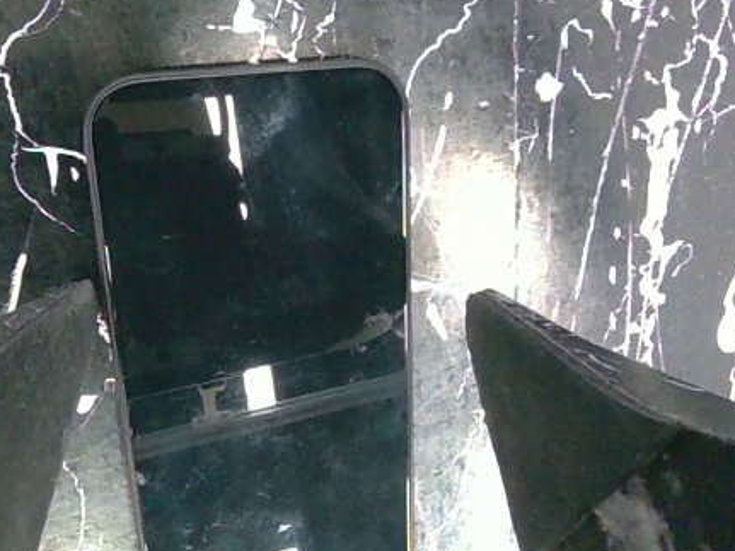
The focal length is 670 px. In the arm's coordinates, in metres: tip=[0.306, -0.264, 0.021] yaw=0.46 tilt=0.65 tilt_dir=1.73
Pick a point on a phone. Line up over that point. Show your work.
Phone: pixel (249, 185)
Going straight down, the gripper lands at: (268, 287)
Offset right in the image: about -0.005 m
Offset up in the image: about 0.025 m
Image right, in the arm's axes = (cos(yaw), sin(yaw)) = (cos(0.46), sin(0.46)) = (0.896, 0.444)
Image up, in the arm's axes = (-sin(yaw), cos(yaw)) = (-0.444, 0.896)
Move = offset right * image right + offset up * image up = -0.005 * (0.896, 0.444) + 0.025 * (-0.444, 0.896) = (-0.016, 0.020) m
Goal = tip + move = (0.306, -0.264) + (-0.016, 0.020) = (0.290, -0.244) m
Length of the move = sqrt((-0.016)^2 + 0.020^2) = 0.026 m
Lined up before moving (within 0.02 m)? 0.026 >= 0.02, so no
